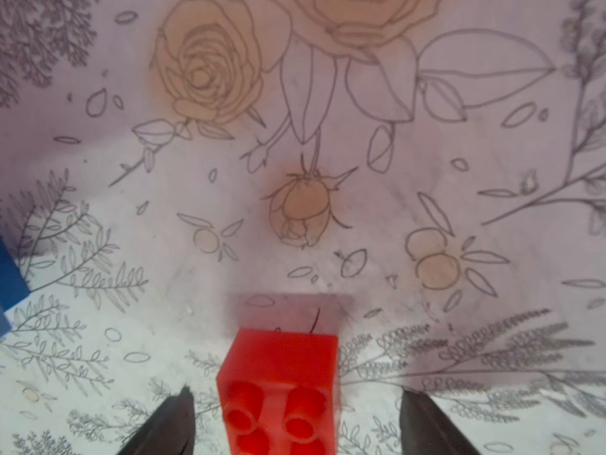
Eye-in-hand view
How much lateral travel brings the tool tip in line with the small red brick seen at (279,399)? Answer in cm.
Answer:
Laterally, the small red brick seen at (279,399) lies away from the gripper tips by 0.9 centimeters to the left.
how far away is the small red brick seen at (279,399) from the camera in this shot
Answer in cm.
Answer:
The camera sees the small red brick seen at (279,399) at a depth of 8.8 centimeters.
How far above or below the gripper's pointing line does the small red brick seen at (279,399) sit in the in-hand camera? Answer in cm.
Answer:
Viewed through the wrist-mounted camera, the small red brick seen at (279,399) is displaced vertically from the gripper's boresight by 1.1 centimeters up.
